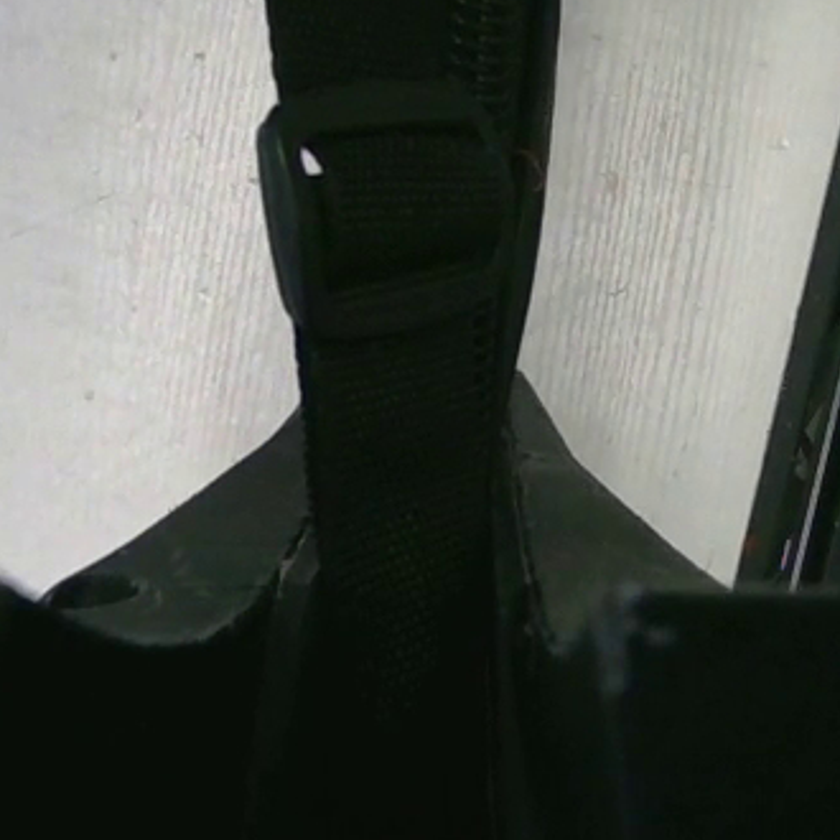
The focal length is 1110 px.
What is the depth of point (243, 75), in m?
0.325
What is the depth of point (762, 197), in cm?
34.4
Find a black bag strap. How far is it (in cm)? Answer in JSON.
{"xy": [380, 148], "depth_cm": 8.9}
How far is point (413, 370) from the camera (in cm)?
9.2
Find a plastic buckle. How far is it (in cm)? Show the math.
Location: (365, 309)
Endpoints: (369, 84), (410, 330)
Span in pixels = sqrt((410 - 369)^2 + (330 - 84)^2) = 249 px
Actual span: about 2.0 cm
Depth = focal length * actual span / span in pixels = 1110 * 2.0 / 249 = 8.9 cm
